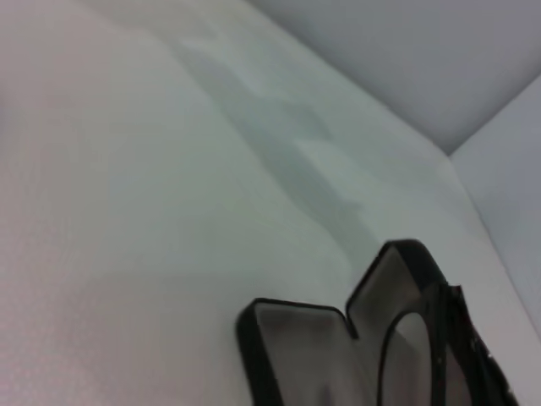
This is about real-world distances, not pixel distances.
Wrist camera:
Calculate the distance from point (x=475, y=117) to point (x=2, y=297). Approx. 59.4 cm
What distance separates point (x=4, y=329) from point (x=84, y=115)? Approx. 13.6 cm
Range to point (x=527, y=125)? Approx. 58.1 cm
Is the camera closer to point (x=254, y=30) than to point (x=84, y=115)? Nope
Check which of point (x=475, y=117) and point (x=237, y=249) is farther from the camera. Point (x=475, y=117)
What is the Euclidean distance between point (x=254, y=30) and point (x=527, y=125)? Approx. 32.3 cm
Would you say point (x=2, y=297) lies more than 27 cm from where the camera is? Nope
How far off is point (x=4, y=329) from whoever took this picture? Approx. 18.2 cm
